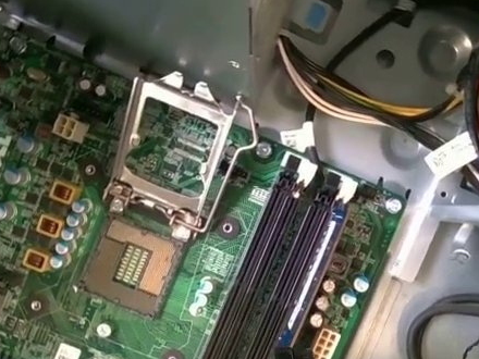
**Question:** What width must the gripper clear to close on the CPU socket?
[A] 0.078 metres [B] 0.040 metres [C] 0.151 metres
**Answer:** B

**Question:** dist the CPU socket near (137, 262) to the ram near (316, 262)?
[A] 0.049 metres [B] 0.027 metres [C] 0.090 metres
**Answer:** C

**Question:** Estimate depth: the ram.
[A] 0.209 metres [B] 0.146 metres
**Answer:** A

